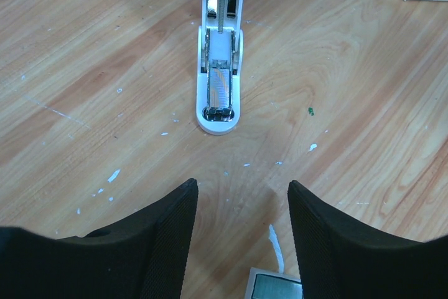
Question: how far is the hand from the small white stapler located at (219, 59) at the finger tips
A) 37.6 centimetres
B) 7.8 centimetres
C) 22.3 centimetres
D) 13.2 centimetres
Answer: B)

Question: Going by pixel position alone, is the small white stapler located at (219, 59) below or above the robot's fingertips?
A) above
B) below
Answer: A)

